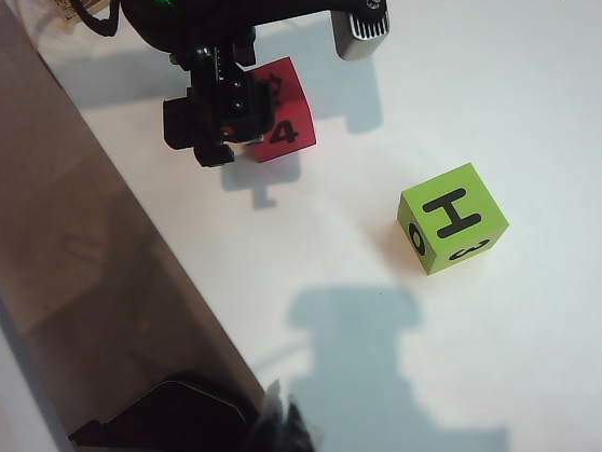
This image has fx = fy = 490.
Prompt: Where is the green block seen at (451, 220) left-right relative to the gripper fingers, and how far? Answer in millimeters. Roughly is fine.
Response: 83mm to the right

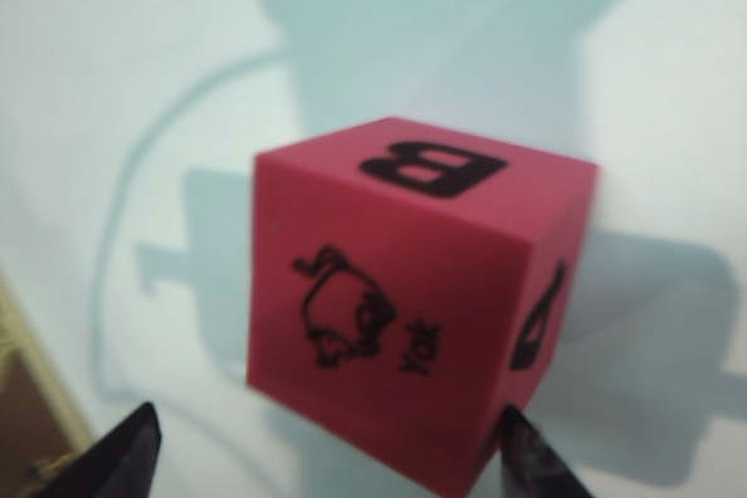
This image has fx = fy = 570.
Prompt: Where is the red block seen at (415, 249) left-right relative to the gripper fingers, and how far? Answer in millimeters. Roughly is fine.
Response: 14mm to the right

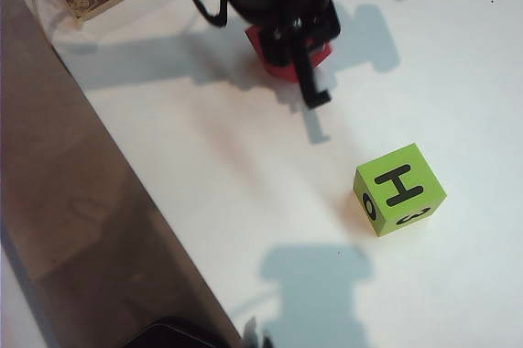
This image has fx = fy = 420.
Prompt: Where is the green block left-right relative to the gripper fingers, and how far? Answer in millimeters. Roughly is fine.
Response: 81mm to the right

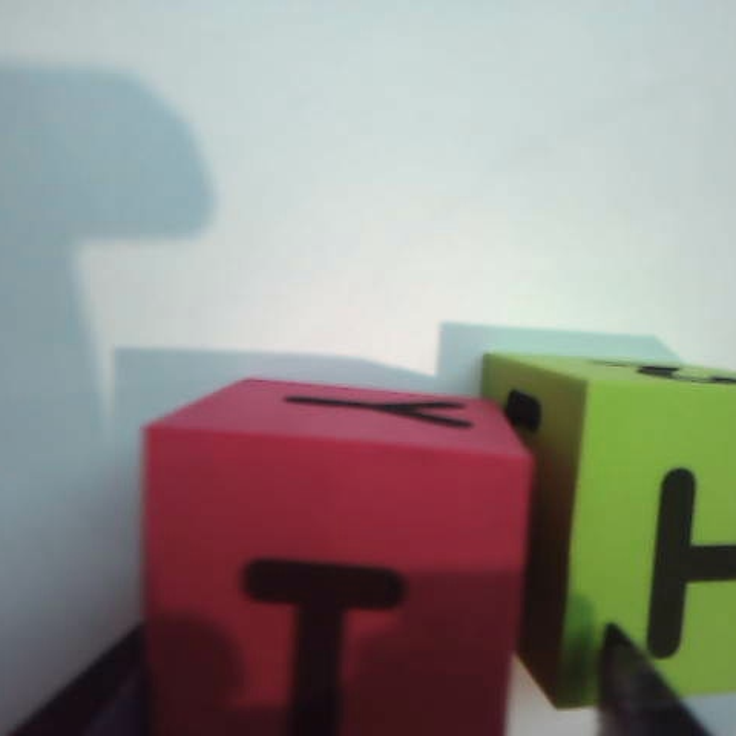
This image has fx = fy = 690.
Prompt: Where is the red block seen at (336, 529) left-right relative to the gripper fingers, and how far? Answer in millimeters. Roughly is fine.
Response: 5mm to the left

